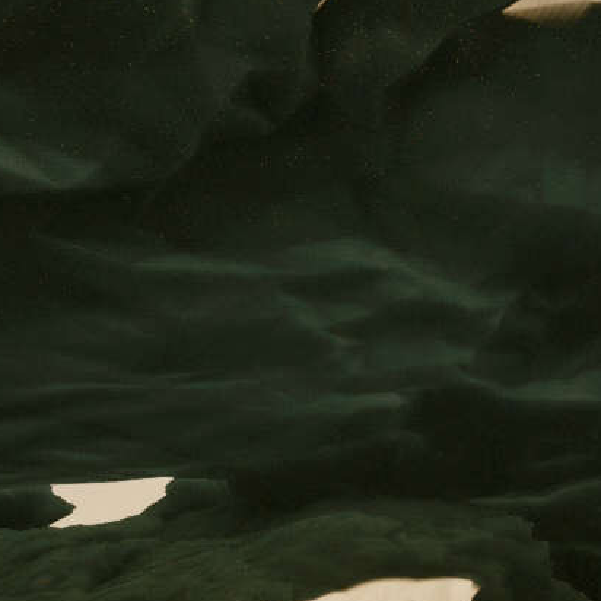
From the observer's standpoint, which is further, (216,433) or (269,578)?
(216,433)

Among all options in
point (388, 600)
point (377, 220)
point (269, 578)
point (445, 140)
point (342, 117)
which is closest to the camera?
point (342, 117)

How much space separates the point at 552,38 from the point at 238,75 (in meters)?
2.76

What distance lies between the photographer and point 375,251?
534 centimetres

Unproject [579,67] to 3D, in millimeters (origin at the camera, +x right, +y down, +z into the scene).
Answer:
(2626, -2188, 4092)

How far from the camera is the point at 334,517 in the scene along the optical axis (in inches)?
330

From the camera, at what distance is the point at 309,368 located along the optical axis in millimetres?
7874

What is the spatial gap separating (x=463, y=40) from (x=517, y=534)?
799cm

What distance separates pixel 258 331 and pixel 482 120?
3925 mm

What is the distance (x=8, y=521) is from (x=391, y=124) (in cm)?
1800

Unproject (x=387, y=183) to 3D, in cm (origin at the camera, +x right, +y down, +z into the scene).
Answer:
(87, -117, 452)

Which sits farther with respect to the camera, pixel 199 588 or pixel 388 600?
pixel 199 588

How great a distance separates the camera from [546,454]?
31.1 feet

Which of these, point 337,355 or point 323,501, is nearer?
point 337,355

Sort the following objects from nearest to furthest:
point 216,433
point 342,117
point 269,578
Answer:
point 342,117, point 269,578, point 216,433

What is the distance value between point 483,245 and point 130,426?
6.47 meters

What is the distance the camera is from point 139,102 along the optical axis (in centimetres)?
404

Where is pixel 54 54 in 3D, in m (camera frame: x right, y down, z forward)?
(-1.82, -1.84, 3.50)

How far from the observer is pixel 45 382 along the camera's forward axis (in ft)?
22.1

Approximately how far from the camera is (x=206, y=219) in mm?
4421

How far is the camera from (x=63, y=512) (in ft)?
62.1

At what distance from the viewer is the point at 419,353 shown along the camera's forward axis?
7.94 meters

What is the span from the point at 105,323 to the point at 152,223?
187cm
